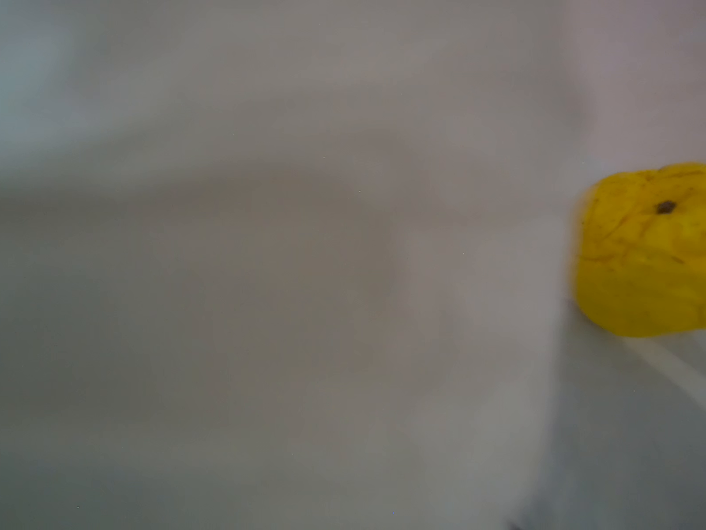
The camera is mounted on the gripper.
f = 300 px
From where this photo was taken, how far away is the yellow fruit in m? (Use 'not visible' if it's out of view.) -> 0.136
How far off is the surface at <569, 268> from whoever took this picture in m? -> 0.187
